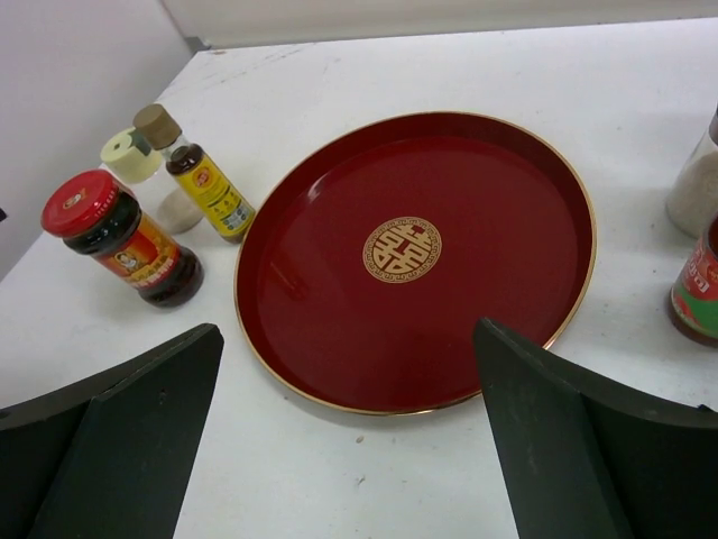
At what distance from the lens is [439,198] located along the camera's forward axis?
0.41 meters

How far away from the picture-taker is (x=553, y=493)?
8.8cm

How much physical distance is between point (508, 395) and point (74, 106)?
77.2cm

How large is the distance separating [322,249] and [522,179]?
0.19m

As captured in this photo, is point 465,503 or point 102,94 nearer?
point 465,503

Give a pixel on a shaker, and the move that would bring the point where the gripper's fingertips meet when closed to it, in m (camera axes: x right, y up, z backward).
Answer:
(696, 185), offset (0.232, 0.079, -0.146)

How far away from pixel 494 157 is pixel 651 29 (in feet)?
0.74

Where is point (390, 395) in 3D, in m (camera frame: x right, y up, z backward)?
(0.022, -0.089, -0.320)

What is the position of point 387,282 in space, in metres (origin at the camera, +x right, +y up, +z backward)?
(0.022, -0.008, -0.374)

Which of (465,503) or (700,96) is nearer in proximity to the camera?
(465,503)

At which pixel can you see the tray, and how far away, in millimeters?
(494, 202), 386 millimeters

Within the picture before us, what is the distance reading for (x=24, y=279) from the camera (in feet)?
1.79

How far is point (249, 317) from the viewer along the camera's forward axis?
1.252ft

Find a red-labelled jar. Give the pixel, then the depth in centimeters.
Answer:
(698,282), 24.9 centimeters

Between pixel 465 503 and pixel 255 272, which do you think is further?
pixel 255 272

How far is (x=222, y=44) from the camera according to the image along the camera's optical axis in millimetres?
779

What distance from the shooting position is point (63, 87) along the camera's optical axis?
63.9 centimetres

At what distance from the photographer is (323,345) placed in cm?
36.0

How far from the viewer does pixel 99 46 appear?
0.67 metres

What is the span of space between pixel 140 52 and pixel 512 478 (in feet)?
2.81
